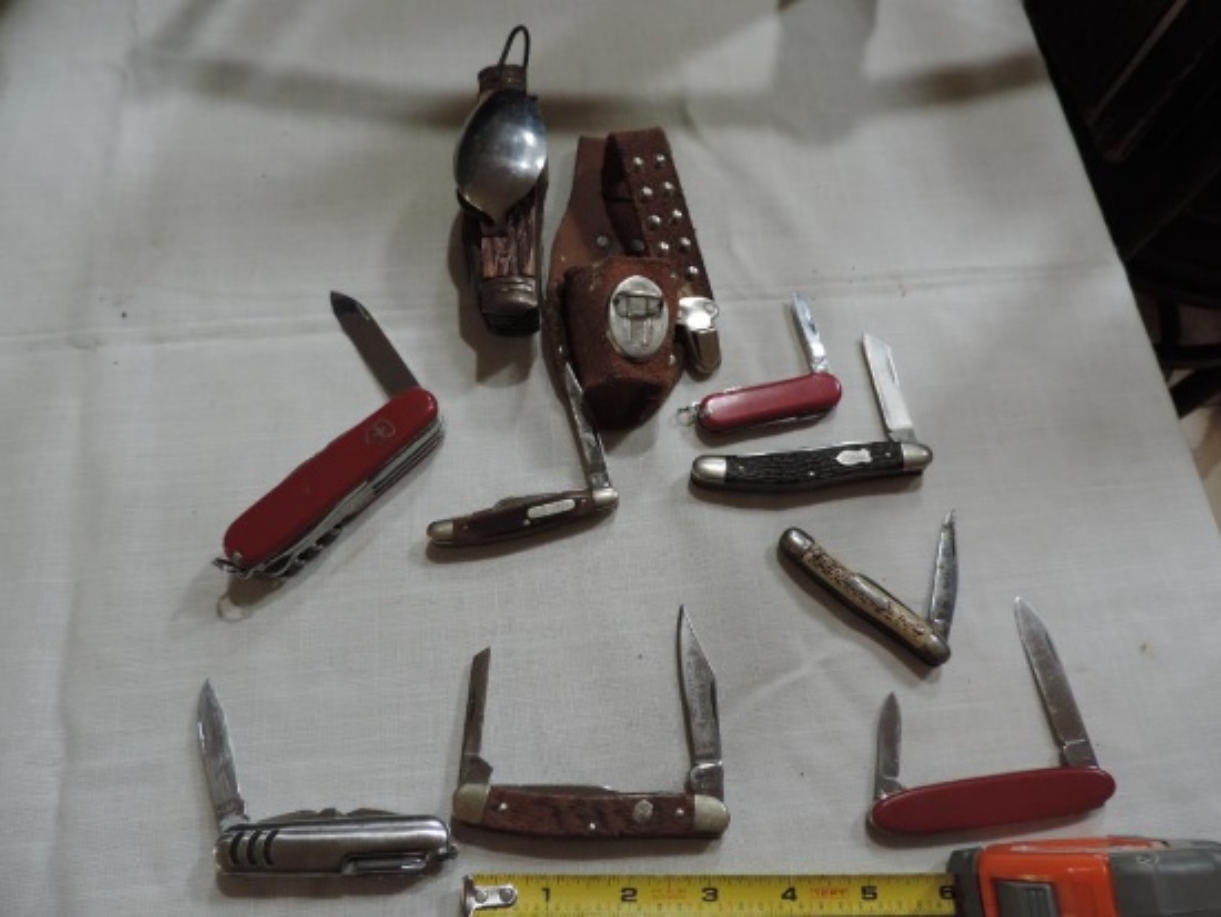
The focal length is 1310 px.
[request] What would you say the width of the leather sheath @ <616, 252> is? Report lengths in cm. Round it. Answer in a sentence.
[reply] That'd be about 6 cm.
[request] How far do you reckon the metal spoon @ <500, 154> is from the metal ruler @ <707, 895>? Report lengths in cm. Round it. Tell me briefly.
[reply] Just about 28 cm.
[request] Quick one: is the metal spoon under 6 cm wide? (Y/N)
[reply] Y
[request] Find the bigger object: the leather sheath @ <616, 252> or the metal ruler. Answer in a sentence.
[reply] I'd go with the metal ruler.
